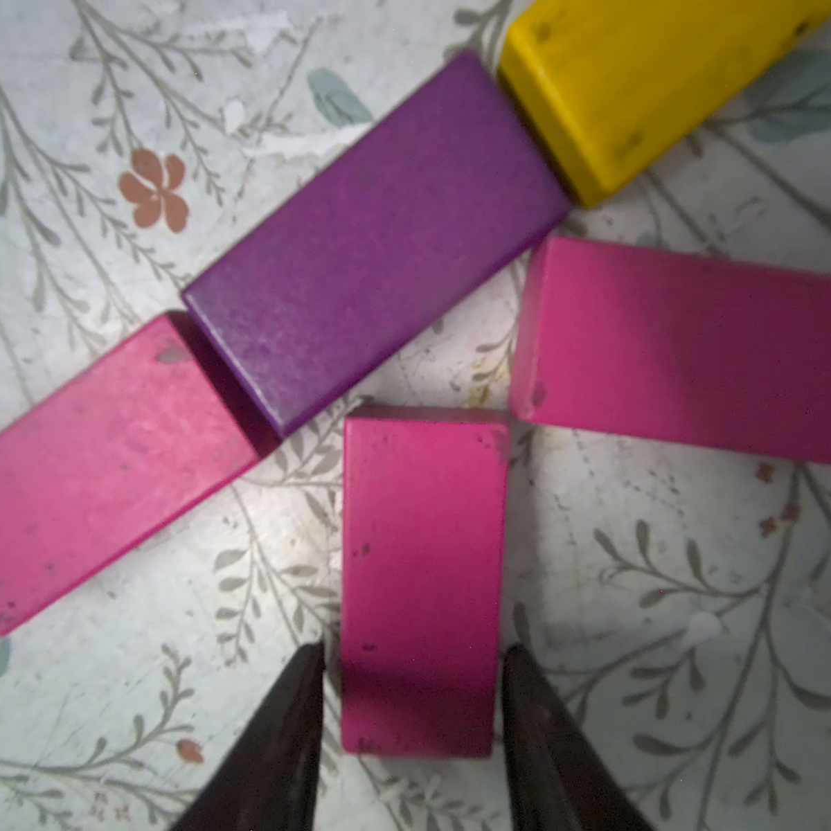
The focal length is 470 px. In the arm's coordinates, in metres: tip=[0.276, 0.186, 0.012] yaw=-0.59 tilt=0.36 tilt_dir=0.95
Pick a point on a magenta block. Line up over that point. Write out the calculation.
Magenta block: pixel (83, 474)
Where the gripper would land: (418, 673)
Offset right in the picture ≈ -0.059 m
Offset up in the picture ≈ 0.041 m
Picture right, in the arm's axes = (cos(yaw), sin(yaw)) = (cos(-0.59), sin(-0.59)) = (0.831, -0.556)
Picture up, in the arm's axes = (-sin(yaw), cos(yaw)) = (0.556, 0.831)
Move = offset right * picture right + offset up * picture up = -0.059 * (0.831, -0.556) + 0.041 * (0.556, 0.831) = (-0.026, 0.067) m
Target = tip + move = (0.276, 0.186) + (-0.026, 0.067) = (0.250, 0.253) m
Distance to move = sqrt((-0.026)^2 + 0.067^2) = 0.072 m
Lined up before the move (within 0.02 m)? 0.072 >= 0.02, so no
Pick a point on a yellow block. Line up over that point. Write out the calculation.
Yellow block: pixel (656, 77)
Where the gripper would land: (418, 673)
Offset right in the picture ≈ 0.034 m
Offset up in the picture ≈ 0.100 m
Picture right, in the arm's axes = (cos(yaw), sin(yaw)) = (cos(-0.59), sin(-0.59)) = (0.831, -0.556)
Picture up, in the arm's axes = (-sin(yaw), cos(yaw)) = (0.556, 0.831)
Move = offset right * picture right + offset up * picture up = 0.034 * (0.831, -0.556) + 0.100 * (0.556, 0.831) = (0.084, 0.064) m
Target = tip + move = (0.276, 0.186) + (0.084, 0.064) = (0.360, 0.250) m
Distance to move = sqrt(0.084^2 + 0.064^2) = 0.106 m
Lined up before the move (within 0.02 m)? 0.106 >= 0.02, so no
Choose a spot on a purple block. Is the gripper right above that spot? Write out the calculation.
Purple block: pixel (377, 237)
Where the gripper would land: (418, 673)
Offset right in the picture ≈ -0.008 m
Offset up in the picture ≈ 0.078 m
Picture right, in the arm's axes = (cos(yaw), sin(yaw)) = (cos(-0.59), sin(-0.59)) = (0.831, -0.556)
Picture up, in the arm's axes = (-sin(yaw), cos(yaw)) = (0.556, 0.831)
Move = offset right * picture right + offset up * picture up = -0.008 * (0.831, -0.556) + 0.078 * (0.556, 0.831) = (0.037, 0.069) m
Target = tip + move = (0.276, 0.186) + (0.037, 0.069) = (0.313, 0.255) m
Distance to move = sqrt(0.037^2 + 0.069^2) = 0.078 m
Lined up (within 0.02 m)? 0.078 >= 0.02, so no
